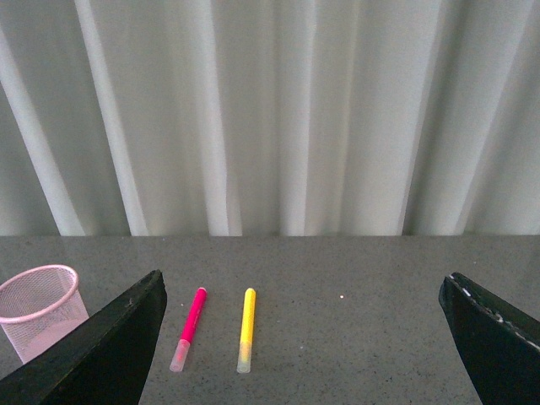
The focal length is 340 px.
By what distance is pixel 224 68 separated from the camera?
50.6cm

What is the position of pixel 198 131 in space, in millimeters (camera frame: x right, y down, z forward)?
(-122, -129, 574)

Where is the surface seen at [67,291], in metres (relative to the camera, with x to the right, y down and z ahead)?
(-0.244, 0.102, 0.400)

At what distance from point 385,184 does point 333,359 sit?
0.331 meters

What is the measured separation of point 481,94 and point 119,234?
71.1 centimetres

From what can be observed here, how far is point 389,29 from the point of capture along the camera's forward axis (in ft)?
1.611

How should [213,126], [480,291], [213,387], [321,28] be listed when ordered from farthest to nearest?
[213,126]
[321,28]
[213,387]
[480,291]

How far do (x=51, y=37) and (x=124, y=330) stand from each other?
60.1 centimetres

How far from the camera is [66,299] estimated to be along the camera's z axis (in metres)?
0.360

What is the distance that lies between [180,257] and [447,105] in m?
0.525

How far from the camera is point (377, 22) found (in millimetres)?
491

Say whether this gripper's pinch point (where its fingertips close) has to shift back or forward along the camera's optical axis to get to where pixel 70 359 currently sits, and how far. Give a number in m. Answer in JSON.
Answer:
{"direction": "back", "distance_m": 0.036}

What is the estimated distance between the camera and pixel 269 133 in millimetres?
595

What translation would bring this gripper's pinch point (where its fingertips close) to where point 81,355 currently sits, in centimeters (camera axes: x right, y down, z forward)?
(-4.5, 0.7, -3.5)

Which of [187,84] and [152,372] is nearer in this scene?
[152,372]

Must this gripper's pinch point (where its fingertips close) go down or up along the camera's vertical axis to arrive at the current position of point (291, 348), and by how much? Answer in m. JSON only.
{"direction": "down", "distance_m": 0.156}

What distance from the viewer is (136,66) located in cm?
52.0

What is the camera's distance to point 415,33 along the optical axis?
0.482 metres

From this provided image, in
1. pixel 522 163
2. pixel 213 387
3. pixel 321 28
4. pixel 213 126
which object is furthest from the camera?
pixel 522 163

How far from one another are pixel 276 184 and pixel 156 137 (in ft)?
0.756

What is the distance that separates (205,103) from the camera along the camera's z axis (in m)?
0.533

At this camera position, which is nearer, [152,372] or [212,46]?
[152,372]

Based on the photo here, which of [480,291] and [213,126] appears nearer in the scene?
[480,291]

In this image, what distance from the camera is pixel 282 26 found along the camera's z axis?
0.502m

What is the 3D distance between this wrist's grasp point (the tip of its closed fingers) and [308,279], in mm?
449

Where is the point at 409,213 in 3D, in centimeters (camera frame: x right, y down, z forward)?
(28.2, 1.5, 67.9)

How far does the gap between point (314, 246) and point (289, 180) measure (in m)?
0.129
